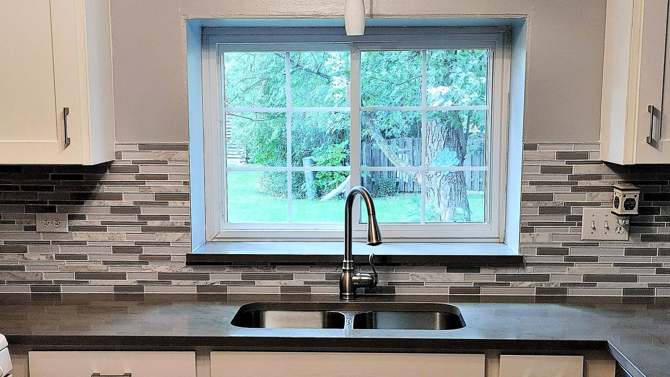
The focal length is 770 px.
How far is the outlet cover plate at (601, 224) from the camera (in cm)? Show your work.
Edge pixels: (581, 224), (627, 224)
Actual span ≈ 15.5 cm
Span in the image = 627 - 581 = 46 px
Depth = focal length * actual span / span in the image = 770 * 15.5 / 46 = 259.5 cm
